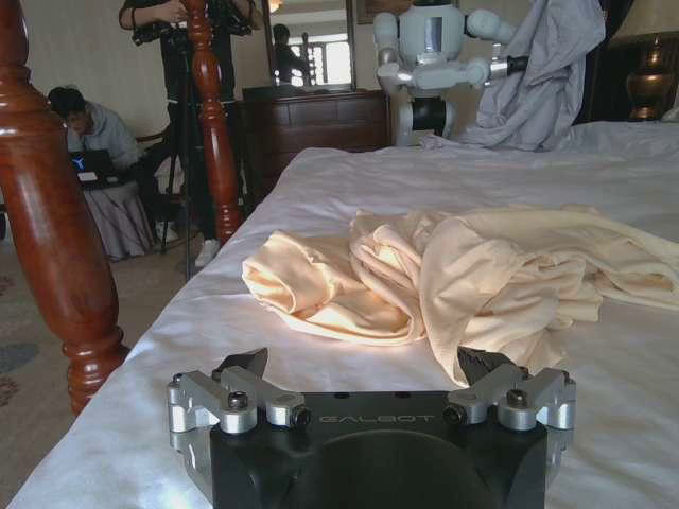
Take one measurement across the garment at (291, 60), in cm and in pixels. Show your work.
Real span: about 21.6 cm
Edge pixels: (276, 63), (302, 59)
Apparent span = sqrt((302 - 276)^2 + (63 - 59)^2) = 26 px
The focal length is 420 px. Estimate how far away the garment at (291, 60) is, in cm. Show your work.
Distance = focal length * real span / apparent span = 420 * 21.6 / 26 = 348.9 cm
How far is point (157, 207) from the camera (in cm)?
294.8
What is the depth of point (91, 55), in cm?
339.9
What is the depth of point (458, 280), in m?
0.404
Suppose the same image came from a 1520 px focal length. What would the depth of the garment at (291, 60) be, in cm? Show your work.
Distance = focal length * real span / apparent span = 1520 * 21.6 / 26 = 1262.8 cm
